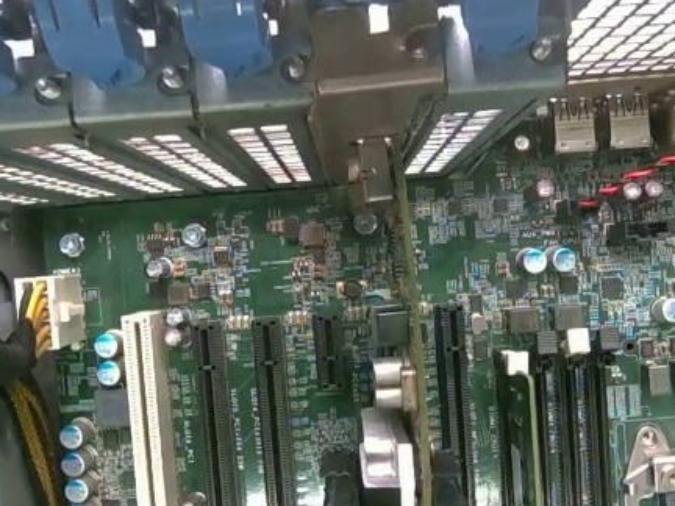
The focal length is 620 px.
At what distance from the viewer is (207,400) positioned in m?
0.209

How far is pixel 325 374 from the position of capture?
20.5 cm

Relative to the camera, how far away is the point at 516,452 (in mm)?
200

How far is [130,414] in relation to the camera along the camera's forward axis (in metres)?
0.199

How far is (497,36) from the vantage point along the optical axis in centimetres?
9.4

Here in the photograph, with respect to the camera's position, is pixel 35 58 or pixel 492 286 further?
pixel 492 286

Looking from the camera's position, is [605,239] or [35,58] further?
[605,239]

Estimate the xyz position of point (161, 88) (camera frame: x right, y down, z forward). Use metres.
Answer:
(-0.029, -0.027, 0.103)

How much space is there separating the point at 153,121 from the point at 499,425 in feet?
0.514

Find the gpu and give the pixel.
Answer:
(400, 359)

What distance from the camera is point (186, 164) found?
15.2 centimetres

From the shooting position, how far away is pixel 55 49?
9.1 cm

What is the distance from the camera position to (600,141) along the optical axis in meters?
0.198

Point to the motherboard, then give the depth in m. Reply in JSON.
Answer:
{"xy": [252, 281], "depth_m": 0.211}

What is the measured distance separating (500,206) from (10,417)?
0.570 ft

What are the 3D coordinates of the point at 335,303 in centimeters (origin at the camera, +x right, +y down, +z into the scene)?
(-0.1, 1.7, 21.1)

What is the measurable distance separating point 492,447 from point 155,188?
0.460ft

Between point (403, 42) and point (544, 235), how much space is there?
0.126 meters
